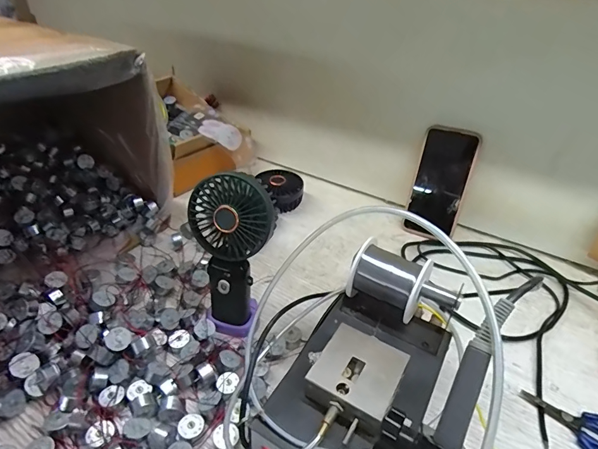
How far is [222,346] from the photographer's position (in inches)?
15.99

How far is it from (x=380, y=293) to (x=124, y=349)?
0.843ft

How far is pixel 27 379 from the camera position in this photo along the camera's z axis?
0.358 metres

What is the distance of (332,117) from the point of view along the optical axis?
2.207ft

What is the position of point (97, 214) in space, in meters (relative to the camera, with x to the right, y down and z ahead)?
(-0.289, -0.014, 0.552)

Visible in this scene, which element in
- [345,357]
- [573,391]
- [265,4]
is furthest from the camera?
[265,4]

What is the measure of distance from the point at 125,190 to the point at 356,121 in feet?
1.271

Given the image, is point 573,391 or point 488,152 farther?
point 488,152

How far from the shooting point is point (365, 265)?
0.363 m

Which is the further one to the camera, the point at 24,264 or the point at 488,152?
the point at 488,152

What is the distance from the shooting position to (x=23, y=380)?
36.0 centimetres

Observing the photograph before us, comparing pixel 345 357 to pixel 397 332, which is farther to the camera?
pixel 397 332

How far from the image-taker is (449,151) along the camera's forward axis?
56.8 cm

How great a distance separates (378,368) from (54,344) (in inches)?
12.68

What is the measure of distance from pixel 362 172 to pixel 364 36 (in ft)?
0.710

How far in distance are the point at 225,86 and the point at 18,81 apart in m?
0.494

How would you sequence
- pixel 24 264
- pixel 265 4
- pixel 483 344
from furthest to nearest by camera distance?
1. pixel 265 4
2. pixel 24 264
3. pixel 483 344

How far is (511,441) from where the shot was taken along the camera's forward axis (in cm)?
35.9

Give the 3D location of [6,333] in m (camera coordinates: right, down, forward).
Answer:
(-0.301, 0.112, 0.395)

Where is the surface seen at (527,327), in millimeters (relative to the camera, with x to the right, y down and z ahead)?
(279, 126, 471)

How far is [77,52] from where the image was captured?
1.289 feet

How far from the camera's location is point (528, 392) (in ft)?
1.287

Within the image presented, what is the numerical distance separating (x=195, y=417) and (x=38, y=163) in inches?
16.65
